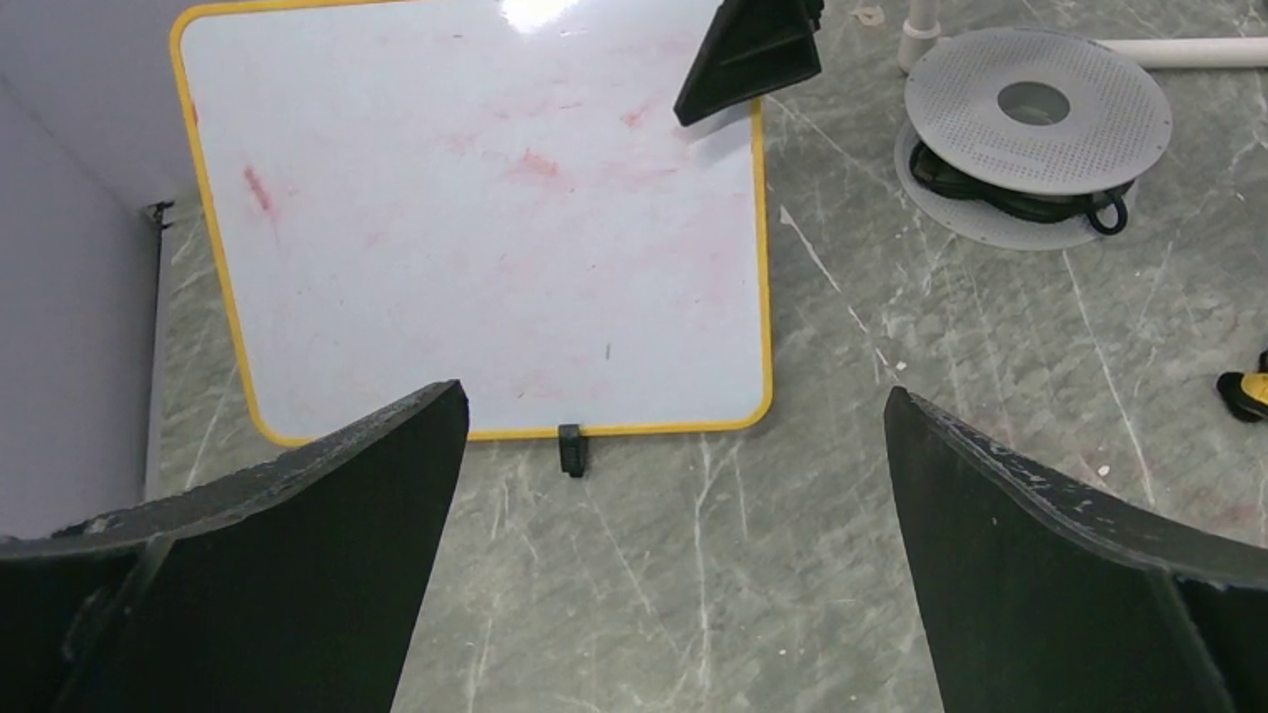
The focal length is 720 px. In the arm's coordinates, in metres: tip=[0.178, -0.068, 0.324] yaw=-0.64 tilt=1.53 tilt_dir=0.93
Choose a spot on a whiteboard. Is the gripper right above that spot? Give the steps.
Whiteboard: at (484, 227)
Going straight down, the gripper lands at: (727, 685)
Offset right in the image: about -0.143 m
Offset up in the image: about 0.235 m
Image right, in the arm's axes = (cos(yaw), sin(yaw)) = (cos(-0.64), sin(-0.64)) = (0.802, -0.597)
Image up, in the arm's axes = (-sin(yaw), cos(yaw)) = (0.597, 0.802)
Move = offset right * image right + offset up * image up = -0.143 * (0.802, -0.597) + 0.235 * (0.597, 0.802) = (0.026, 0.274) m
New position = tip + move = (0.178, -0.068) + (0.026, 0.274) = (0.204, 0.206) m
Distance to move = sqrt(0.026^2 + 0.274^2) = 0.275 m
Lined up (within 0.02 m)? 0.275 >= 0.02, so no
